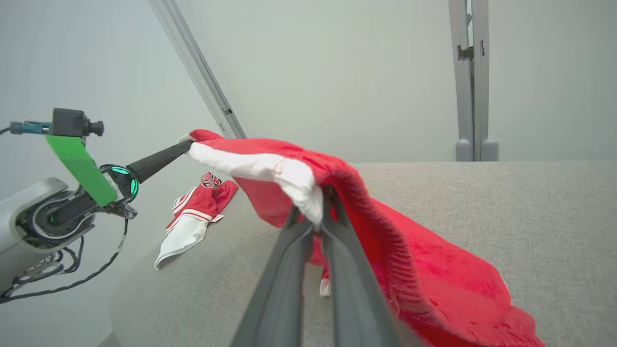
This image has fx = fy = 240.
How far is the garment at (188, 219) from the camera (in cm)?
56.7
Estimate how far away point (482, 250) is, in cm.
26.1
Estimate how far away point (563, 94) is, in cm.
50.8
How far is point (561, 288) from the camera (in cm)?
20.3
